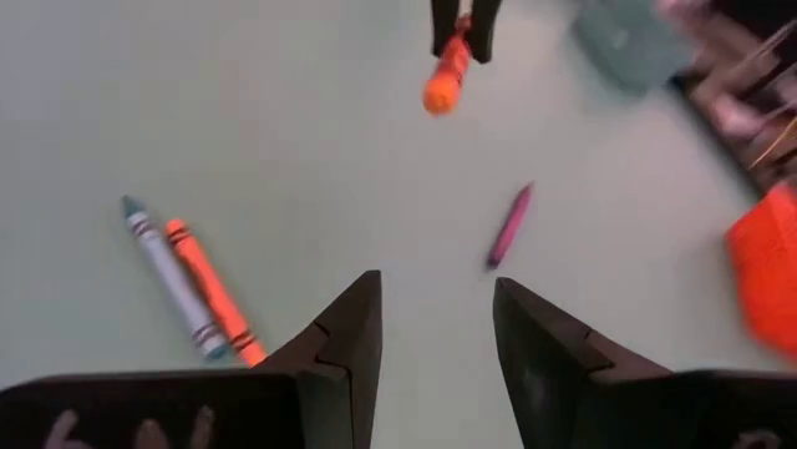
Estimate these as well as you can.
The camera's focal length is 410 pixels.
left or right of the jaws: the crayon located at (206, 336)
left
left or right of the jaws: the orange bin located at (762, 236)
right
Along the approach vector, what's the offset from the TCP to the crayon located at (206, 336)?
50 mm
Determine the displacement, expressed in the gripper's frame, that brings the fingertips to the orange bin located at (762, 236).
right by 320 mm; down by 82 mm; forward by 247 mm
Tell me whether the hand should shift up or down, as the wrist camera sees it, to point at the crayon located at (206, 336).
down
